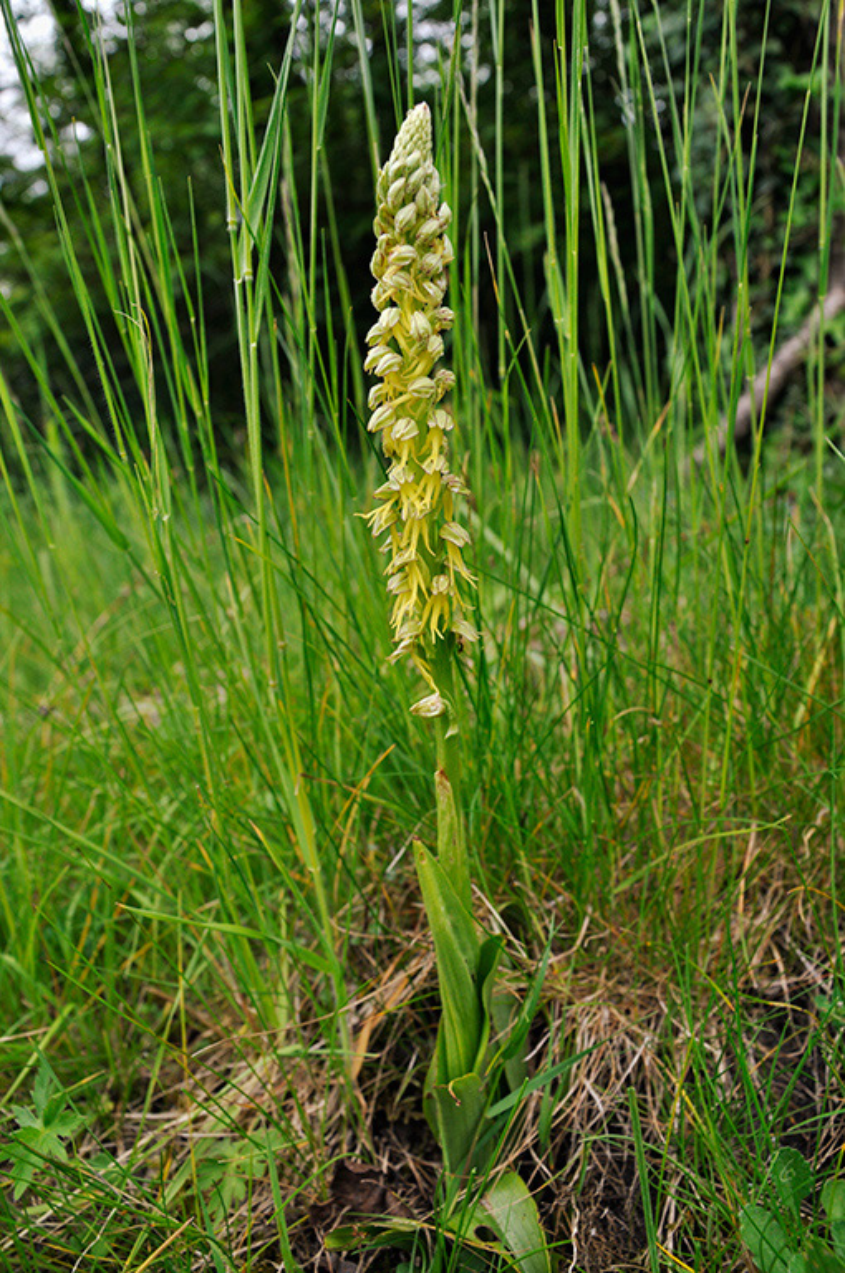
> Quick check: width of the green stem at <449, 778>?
about 0.2 inches
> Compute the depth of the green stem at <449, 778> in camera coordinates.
about 10.9 inches
